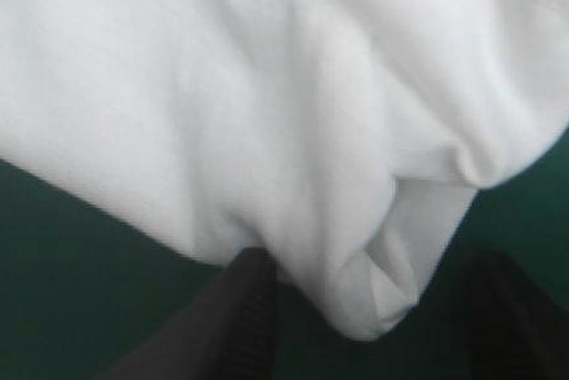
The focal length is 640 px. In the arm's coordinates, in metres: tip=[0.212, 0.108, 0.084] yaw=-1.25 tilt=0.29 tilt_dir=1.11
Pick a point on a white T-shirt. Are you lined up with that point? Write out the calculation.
White T-shirt: pixel (279, 42)
Where the gripper would land: (373, 295)
Gap right in the image: about -0.017 m
Gap up in the image: about 0.048 m
Image right, in the arm's axes = (cos(yaw), sin(yaw)) = (cos(-1.25), sin(-1.25)) = (0.315, -0.949)
Image up, in the arm's axes = (-sin(yaw), cos(yaw)) = (0.949, 0.315)
Move = gap right * image right + gap up * image up = -0.017 * (0.315, -0.949) + 0.048 * (0.949, 0.315) = (0.040, 0.031) m
New position = tip + move = (0.212, 0.108) + (0.040, 0.031) = (0.252, 0.139) m
Length of the move = sqrt(0.040^2 + 0.031^2) = 0.051 m
Lined up (within 0.02 m)? 0.051 >= 0.02, so no
